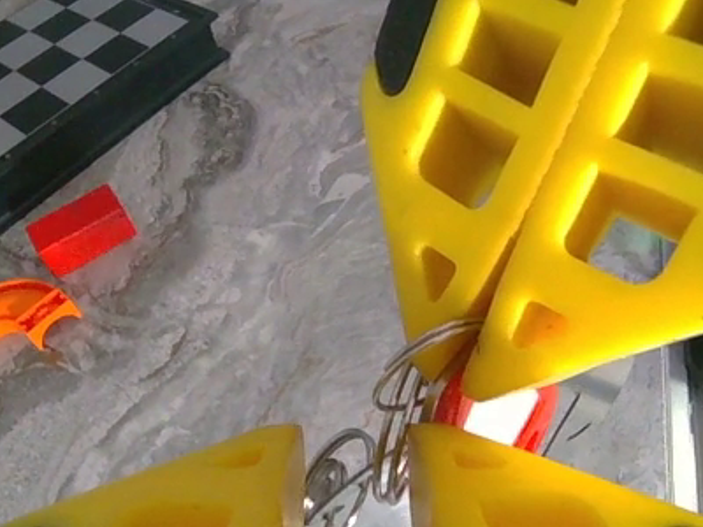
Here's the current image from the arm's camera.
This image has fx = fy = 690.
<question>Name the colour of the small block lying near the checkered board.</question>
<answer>The block is red.</answer>
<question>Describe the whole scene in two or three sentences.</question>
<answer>A grey marbled surface is seen from close above, with yellow gripper fingers coming in from the bottom and large yellow pieces with square openings at the upper right. Looped silvery wire and a red and white object sit near the fingertips. On the left are a black and white checkered board with a dark frame, a red block and a curved orange piece.</answer>
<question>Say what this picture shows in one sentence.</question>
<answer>Yellow gripper fingers reach over a grey marbled surface, near some looped silvery wire, a red block, an orange plastic piece and a checkered board.</answer>
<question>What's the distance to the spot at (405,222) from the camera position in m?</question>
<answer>Approximately 0.082 meters.</answer>
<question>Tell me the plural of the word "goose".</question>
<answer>The plural of "goose" is "geese".</answer>
